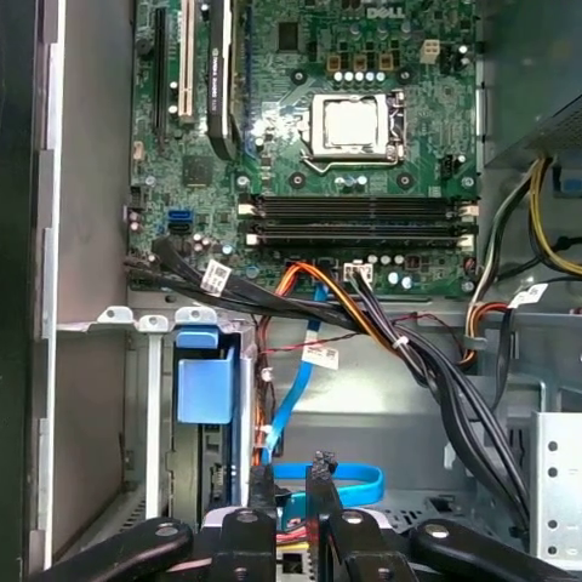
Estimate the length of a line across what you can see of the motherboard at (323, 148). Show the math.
Actual size ≈ 24.2 cm
Endpoints: (131, 148), (475, 148)
Size in pixels = 475 − 131 = 344 px
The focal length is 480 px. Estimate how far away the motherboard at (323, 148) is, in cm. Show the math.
Depth = focal length × actual size ÷ size in pixels = 480 × 24.2 ÷ 344 = 33.8 cm
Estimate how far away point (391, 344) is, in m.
0.276
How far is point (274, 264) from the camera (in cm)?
33.4
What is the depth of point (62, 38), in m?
0.194
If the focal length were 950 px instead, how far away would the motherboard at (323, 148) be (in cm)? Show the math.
Depth = focal length × actual size ÷ size in pixels = 950 × 24.2 ÷ 344 = 66.8 cm
